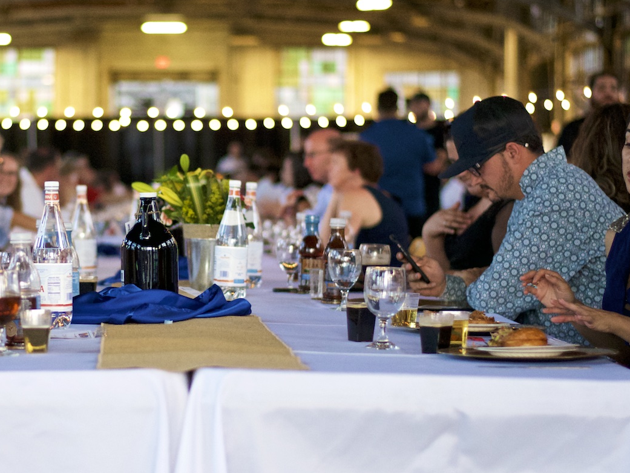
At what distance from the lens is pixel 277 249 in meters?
4.80

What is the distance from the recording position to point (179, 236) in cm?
442

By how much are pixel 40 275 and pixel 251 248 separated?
3.78ft

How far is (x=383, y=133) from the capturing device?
26.6 feet

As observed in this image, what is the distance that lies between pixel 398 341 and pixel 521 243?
63 centimetres

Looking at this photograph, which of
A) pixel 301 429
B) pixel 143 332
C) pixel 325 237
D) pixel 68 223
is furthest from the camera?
pixel 325 237

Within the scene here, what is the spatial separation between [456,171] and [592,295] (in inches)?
17.8

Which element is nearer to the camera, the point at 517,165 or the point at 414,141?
the point at 517,165

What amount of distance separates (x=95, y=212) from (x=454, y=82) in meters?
21.2

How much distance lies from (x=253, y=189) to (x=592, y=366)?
2113mm

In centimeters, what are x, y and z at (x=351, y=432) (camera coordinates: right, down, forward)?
(5, 30, 196)

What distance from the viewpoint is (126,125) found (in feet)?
78.0

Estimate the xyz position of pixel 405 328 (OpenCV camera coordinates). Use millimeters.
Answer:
(182, 188, 2669)

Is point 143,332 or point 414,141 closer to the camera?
point 143,332

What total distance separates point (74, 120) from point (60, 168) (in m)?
14.1

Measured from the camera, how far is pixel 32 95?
28501 millimetres

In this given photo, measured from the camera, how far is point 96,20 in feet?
92.8

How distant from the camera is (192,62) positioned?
93.9ft

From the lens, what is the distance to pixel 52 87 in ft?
93.5

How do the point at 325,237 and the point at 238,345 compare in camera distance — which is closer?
the point at 238,345

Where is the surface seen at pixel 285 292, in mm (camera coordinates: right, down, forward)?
(-82, 155, 3600)

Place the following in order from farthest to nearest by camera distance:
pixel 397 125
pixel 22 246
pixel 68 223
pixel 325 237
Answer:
pixel 397 125
pixel 325 237
pixel 68 223
pixel 22 246

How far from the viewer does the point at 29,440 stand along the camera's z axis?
75.7 inches
